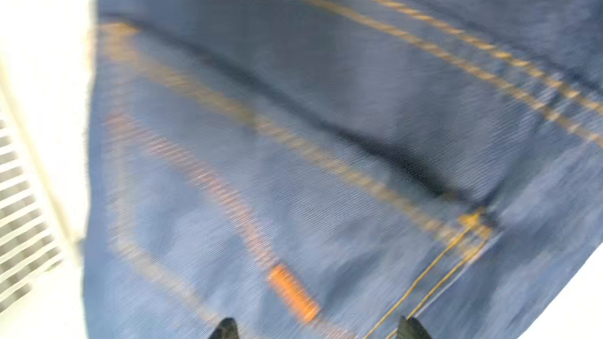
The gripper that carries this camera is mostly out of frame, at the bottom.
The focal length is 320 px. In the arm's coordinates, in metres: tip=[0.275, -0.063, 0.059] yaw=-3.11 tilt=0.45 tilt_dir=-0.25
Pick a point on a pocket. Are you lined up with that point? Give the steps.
Pocket: at (241, 216)
Where the gripper would land: (363, 238)
Error right in the picture ≈ -0.063 m
Error up in the picture ≈ -0.005 m (measured in the arm's xy plane; from this camera angle, the point appears above the landing spot)
Picture right, in the arm's axes = (cos(yaw), sin(yaw)) = (cos(-3.11), sin(-3.11)) = (-1.000, -0.032)
Picture up, in the arm's axes = (-sin(yaw), cos(yaw)) = (0.032, -1.000)
Move = error right × picture right + error up × picture up = -0.063 × (-1.000, -0.032) + (-0.005) × (0.032, -1.000) = (0.063, 0.007) m
Goal = tip + move = (0.275, -0.063) + (0.063, 0.007) = (0.338, -0.056) m
Distance to move = √(0.063² + 0.007²) = 0.063 m
Lined up (within 0.02 m)? 0.063 ≥ 0.02, so no
